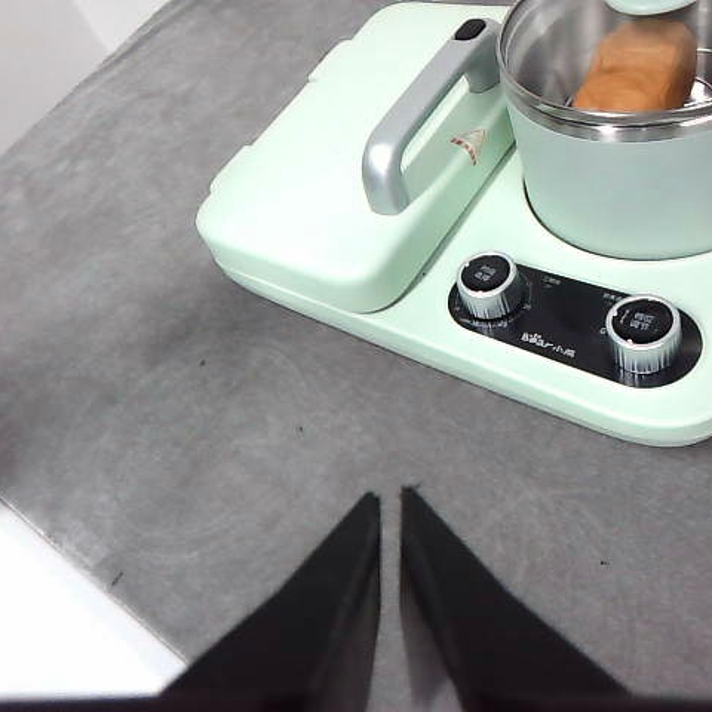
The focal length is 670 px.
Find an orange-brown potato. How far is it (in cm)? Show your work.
Pixel: (632, 66)
Endpoints: (589, 67), (694, 67)
Size in pixels = 694 - 589 = 105 px
Actual size: about 5.4 cm
Distance = focal length * actual size / size in pixels = 670 * 5.4 / 105 = 34.5 cm
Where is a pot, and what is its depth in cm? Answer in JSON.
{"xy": [672, 165], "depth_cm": 30.2}
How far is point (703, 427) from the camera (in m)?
0.303
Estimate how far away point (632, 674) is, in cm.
30.0
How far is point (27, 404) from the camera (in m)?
0.535
